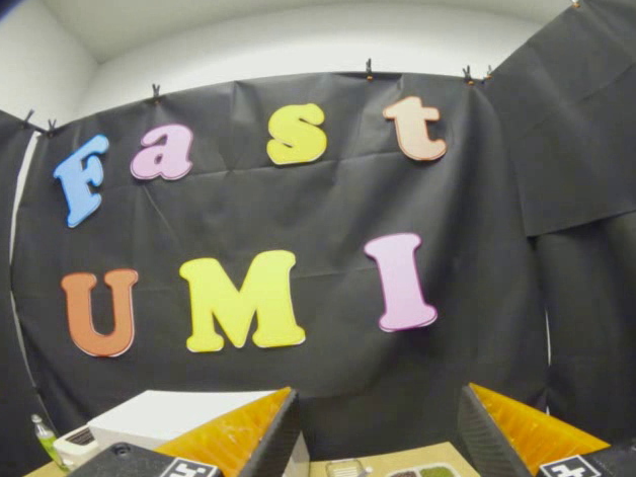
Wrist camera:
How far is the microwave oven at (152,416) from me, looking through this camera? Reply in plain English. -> Roughly 21.0 inches.
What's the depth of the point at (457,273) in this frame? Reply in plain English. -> Roughly 34.3 inches from the viewpoint.
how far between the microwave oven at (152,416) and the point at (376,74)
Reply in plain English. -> I'd say 53.6 inches.
